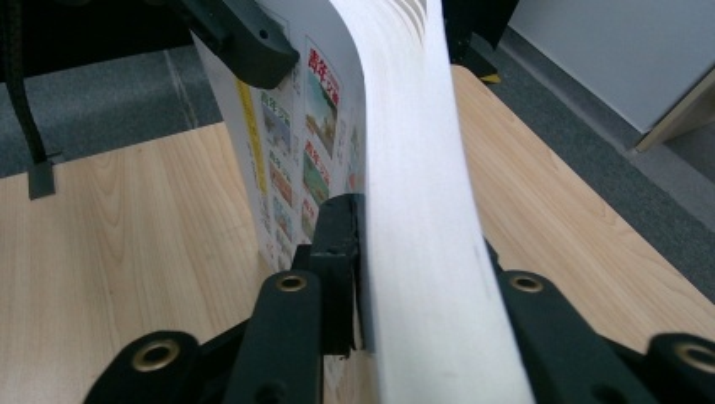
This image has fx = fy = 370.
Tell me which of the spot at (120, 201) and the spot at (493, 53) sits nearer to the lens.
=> Of the spot at (120, 201) and the spot at (493, 53), the shallower in depth is the spot at (120, 201).
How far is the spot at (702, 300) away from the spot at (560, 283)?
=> The spot at (702, 300) and the spot at (560, 283) sit about 13.5 cm from each other.
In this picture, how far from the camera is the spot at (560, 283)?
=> By my estimate, the spot at (560, 283) is 33.7 cm from the camera.
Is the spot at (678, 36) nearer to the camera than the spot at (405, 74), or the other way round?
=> Out of the spot at (405, 74) and the spot at (678, 36), closest to the camera is the spot at (405, 74).
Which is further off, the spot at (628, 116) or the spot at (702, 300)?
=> Between the spot at (628, 116) and the spot at (702, 300), the one lying at greater depth is the spot at (628, 116).
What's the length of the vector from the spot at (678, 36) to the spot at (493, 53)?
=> A straight line from the spot at (678, 36) to the spot at (493, 53) would be 66.3 cm long.
